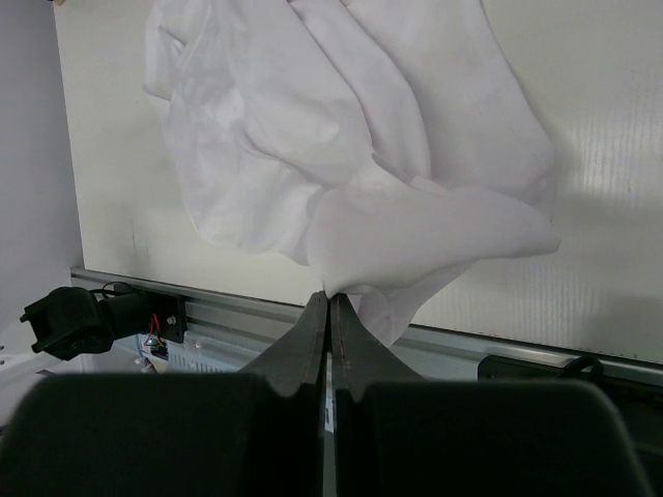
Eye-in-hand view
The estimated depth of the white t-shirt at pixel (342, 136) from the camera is 0.346m.
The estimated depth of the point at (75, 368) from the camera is 0.815m.
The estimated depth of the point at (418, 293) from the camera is 0.173m.
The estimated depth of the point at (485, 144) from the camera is 0.289m.
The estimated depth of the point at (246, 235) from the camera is 0.465m.
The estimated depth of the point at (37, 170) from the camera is 0.752m.
